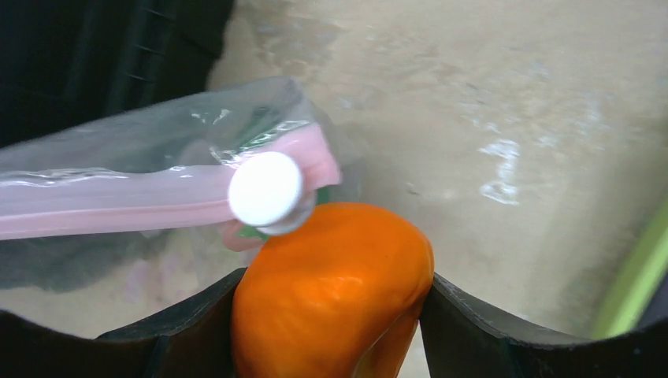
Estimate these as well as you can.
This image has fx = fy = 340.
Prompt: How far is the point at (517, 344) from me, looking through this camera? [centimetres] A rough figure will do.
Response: I'd estimate 6 cm.

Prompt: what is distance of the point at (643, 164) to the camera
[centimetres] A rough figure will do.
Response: It's roughly 28 cm from the lens.

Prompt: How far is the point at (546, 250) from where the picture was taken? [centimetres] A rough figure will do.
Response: It's roughly 30 cm from the lens.

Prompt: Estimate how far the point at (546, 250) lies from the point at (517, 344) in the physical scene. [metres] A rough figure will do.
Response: Estimated: 0.28 m.

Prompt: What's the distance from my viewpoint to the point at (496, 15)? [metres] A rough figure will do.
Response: Close to 0.32 m.

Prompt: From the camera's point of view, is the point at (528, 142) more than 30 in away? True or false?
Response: false

